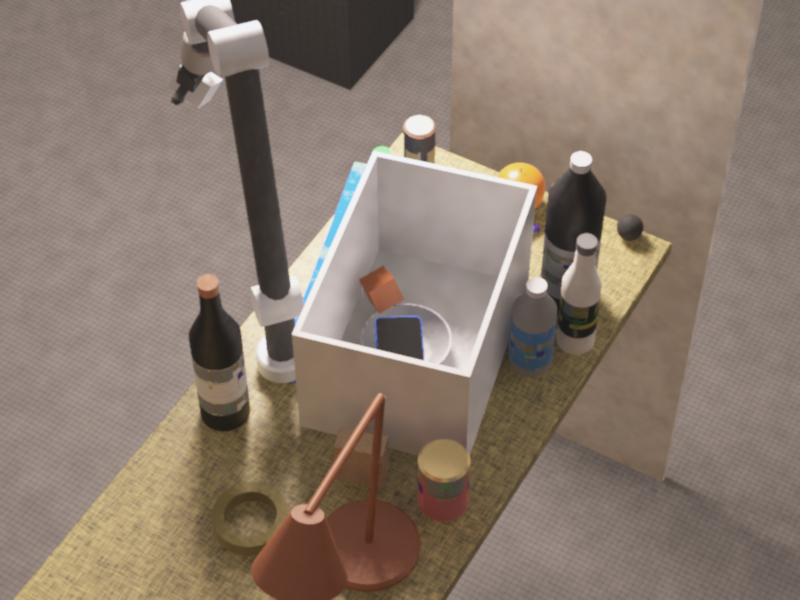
As far as I can tell, the ball @ column 630, row 227 is 9.1 feet from the camera.
In camera coordinates, the bottle @ column 218, row 361 has a depth of 8.0 feet.
In camera coordinates, point column 567, row 321 has a depth of 8.5 feet.
Along the camera's viewing axis, point column 790, row 562 is 11.5 feet out.
The range from the camera to point column 381, row 461 is 8.0 feet.
